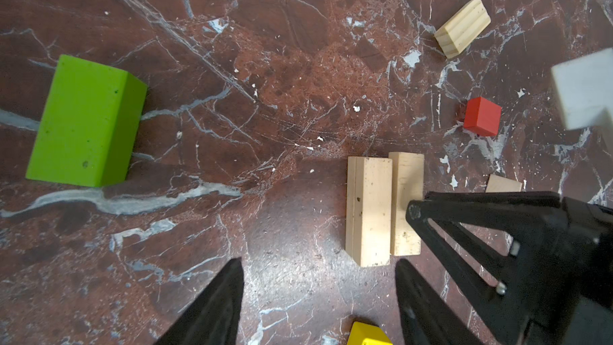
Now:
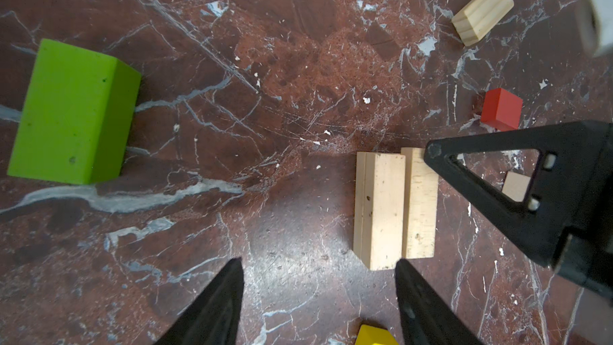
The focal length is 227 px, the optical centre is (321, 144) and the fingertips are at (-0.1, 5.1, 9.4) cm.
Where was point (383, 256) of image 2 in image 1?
[373, 254]
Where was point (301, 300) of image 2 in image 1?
[296, 298]
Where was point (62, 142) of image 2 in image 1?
[76, 147]
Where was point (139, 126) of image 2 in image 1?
[144, 133]
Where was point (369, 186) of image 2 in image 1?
[359, 187]
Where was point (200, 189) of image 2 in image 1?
[200, 192]
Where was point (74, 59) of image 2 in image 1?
[90, 72]
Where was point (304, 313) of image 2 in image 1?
[299, 311]
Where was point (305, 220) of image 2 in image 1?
[299, 221]
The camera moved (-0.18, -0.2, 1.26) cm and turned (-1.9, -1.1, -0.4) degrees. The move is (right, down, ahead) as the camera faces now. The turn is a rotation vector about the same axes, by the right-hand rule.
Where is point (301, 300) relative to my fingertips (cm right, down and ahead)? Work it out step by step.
In image 1: (296, 298)
Lens distortion: small
Without the rotation = (296, 298) rotated by (1.9, 1.1, 0.4) degrees = (300, 287)
Shift in y = 287 - 300 = -13 px
Pixels from centre = 287 - 144 = 143 px
Depth = (focal length * move down - pixels from centre * move ahead) / shift = (227 * (-0.2) - 143 * 1.26) / (-13) = (-45.4 - 180.18) / (-13) = -225.58 / (-13) = 17.4 cm
Right of the camera: about -1.6 cm
Down from the camera: about 11.3 cm
Offset = (right, down, depth) - fingertips = (-1.6, 11.3, 17.4) - (-0.1, 5.1, 9.4) = (-1.5, 6.2, 8.0) cm
Would the fingertips close on that exact spot? no
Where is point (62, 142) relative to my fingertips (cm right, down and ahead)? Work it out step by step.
In image 1: (76, 147)
Lens distortion: small
Without the rotation = (76, 147) rotated by (1.9, 1.1, 0.4) degrees = (85, 138)
Shift in x = 85 - 62 = 23 px
Pixels from centre = 85 - 321 = -236 px
Depth = (focal length * move right - pixels from centre * move ahead) / shift = (227 * (-0.18) - (-236) * 1.26) / 23 = (-40.86 - (-297.36)) / 23 = 256.5 / 23 = 11.2 cm
Right of the camera = (x - centre x) * depth / focal length = (62 - 321) * 11.2 / 227 = -12.8 cm
Down from the camera = (y - centre y) * depth / focal length = (142 - 144) * 11.2 / 227 = -0.1 cm
Offset = (right, down, depth) - fingertips = (-12.8, -0.1, 11.2) - (-0.1, 5.1, 9.4) = (-12.7, -5.2, 1.8) cm
Would the fingertips close on that exact spot? no
